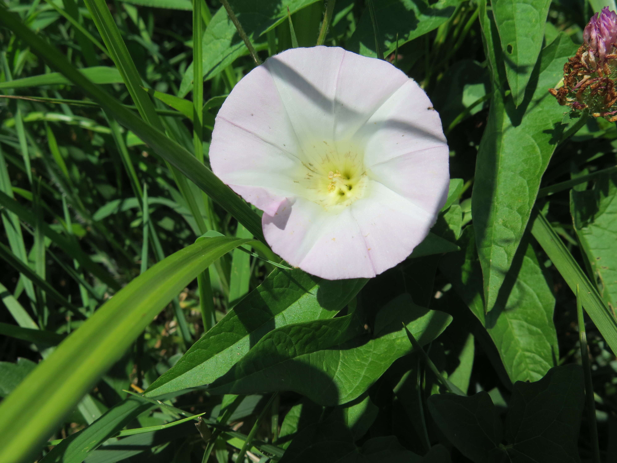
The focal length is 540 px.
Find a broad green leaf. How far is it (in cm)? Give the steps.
Position in the image: (516, 166)
Endpoints: (486, 309), (560, 35)
Apparent size = √((560 − 486)² + (309 − 35)²) = 284 px
Actual size ≈ 6.6 cm
Depth = focal length × actual size ÷ apparent size = 540 × 6.6 ÷ 284 = 12.5 cm
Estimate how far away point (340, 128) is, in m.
0.12
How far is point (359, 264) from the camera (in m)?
0.11
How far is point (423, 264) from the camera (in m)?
0.14
